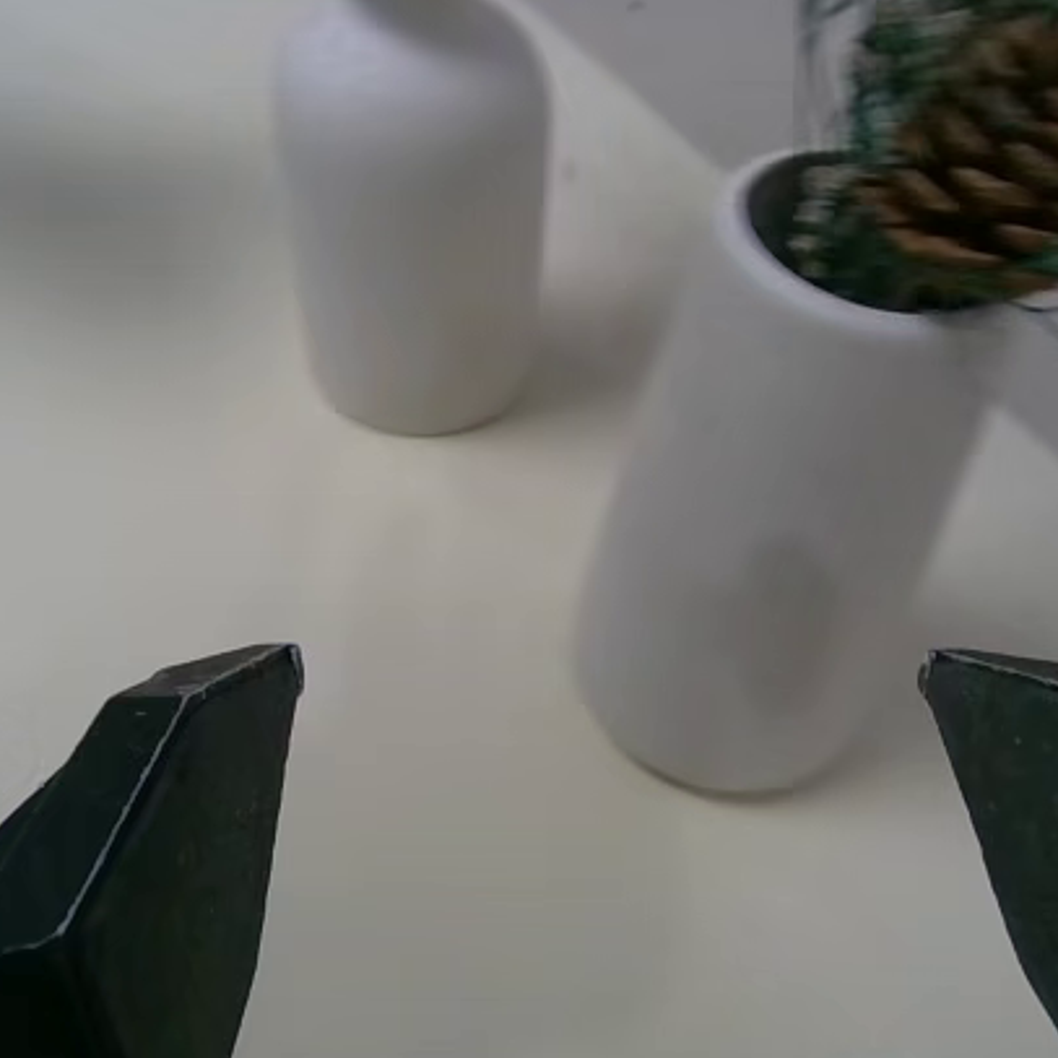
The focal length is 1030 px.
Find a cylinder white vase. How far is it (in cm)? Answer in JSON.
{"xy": [414, 92], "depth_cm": 25.3}
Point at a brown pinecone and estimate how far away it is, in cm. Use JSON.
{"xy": [1030, 139], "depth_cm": 14.1}
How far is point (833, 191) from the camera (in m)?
0.172
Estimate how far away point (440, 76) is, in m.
0.253
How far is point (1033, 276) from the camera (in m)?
0.153
